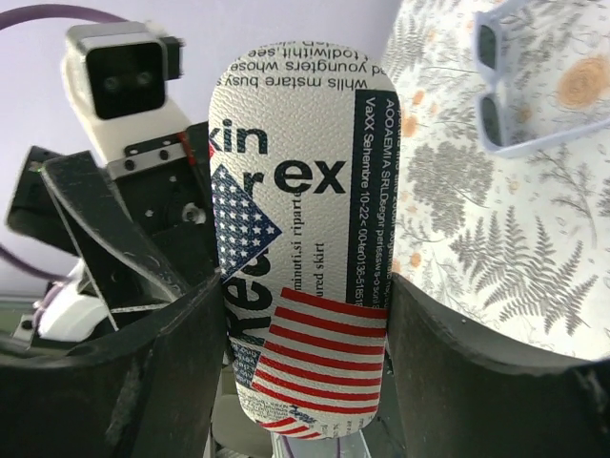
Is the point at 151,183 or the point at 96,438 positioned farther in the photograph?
the point at 151,183

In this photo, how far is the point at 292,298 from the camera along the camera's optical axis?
0.422ft

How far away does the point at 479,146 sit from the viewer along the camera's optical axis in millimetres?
389

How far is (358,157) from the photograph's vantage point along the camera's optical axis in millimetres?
112

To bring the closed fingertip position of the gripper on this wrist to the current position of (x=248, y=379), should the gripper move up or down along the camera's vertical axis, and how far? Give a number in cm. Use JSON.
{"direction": "down", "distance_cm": 3.7}

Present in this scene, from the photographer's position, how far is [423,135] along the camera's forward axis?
48.6cm

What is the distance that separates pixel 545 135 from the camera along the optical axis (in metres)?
0.317

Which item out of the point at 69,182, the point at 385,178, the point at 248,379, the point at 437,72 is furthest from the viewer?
the point at 437,72

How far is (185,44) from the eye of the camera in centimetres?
62.0

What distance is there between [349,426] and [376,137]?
0.110 m

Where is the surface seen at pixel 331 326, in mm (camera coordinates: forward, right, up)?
(131, 8, -33)

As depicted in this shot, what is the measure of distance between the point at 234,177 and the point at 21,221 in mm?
205

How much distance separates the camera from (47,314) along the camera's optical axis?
1.434 ft

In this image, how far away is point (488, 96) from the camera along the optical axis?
1.143 feet

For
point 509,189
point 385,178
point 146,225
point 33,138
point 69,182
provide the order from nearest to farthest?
1. point 385,178
2. point 69,182
3. point 146,225
4. point 509,189
5. point 33,138

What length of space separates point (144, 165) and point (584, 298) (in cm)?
31.4

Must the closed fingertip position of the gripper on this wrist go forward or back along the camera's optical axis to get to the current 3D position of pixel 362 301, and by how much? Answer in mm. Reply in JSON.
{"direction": "back", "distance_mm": 21}

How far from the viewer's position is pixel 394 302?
0.128m

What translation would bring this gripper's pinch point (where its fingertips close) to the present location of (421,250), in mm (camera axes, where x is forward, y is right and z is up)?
(314, 142, -2)

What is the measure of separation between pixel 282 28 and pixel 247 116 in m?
0.617

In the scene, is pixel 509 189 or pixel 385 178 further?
pixel 509 189

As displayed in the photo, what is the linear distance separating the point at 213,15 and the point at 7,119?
1.257 ft

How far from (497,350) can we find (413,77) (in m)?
0.525

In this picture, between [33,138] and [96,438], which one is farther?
[33,138]

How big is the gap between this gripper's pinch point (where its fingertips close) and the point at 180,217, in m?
0.108

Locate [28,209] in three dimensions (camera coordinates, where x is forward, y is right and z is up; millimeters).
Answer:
(233, -177, 15)

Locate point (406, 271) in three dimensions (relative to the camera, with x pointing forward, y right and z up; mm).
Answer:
(489, 128, -50)
